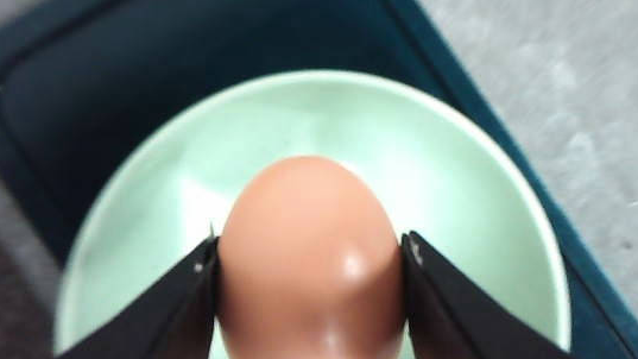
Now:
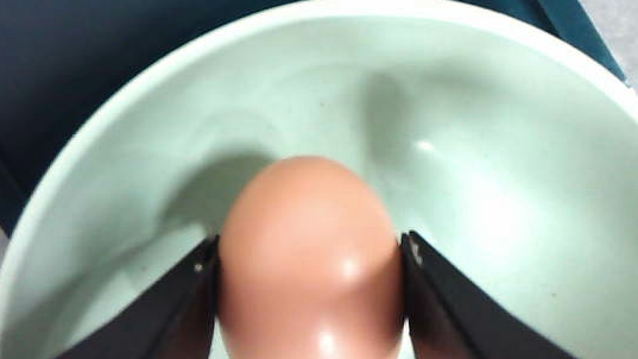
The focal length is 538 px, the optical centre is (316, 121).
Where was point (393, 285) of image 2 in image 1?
moved
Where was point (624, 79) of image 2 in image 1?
[503, 125]
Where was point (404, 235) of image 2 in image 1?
on the gripper
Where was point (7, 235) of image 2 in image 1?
[46, 250]
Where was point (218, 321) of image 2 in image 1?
on the gripper
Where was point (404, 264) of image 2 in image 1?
on the gripper
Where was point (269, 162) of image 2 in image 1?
hidden
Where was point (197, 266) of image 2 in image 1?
on the gripper
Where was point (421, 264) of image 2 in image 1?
on the gripper
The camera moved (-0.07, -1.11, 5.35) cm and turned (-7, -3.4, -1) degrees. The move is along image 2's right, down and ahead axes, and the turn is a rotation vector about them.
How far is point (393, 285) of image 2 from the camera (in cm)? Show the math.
In image 1: it moved, so can't triangulate
Depth by eye ~ 10.8 cm
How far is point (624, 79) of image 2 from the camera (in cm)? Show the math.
In image 1: (503, 125)
Lens distortion: small
With the camera's turn undone = (503, 125) rotated by (7, 3.4, 1) degrees = (541, 62)
Parallax in x = 541 - 624 = -83 px
Pixels from centre = 541 - 316 = 225 px
Depth = (focal length * move right - pixels from centre * move ahead) / parallax = (538 * (-0.07) - 225 * 5.35) / (-83) = (-37.66 - 1203.75) / (-83) = -1241.41 / (-83) = 15.0 cm
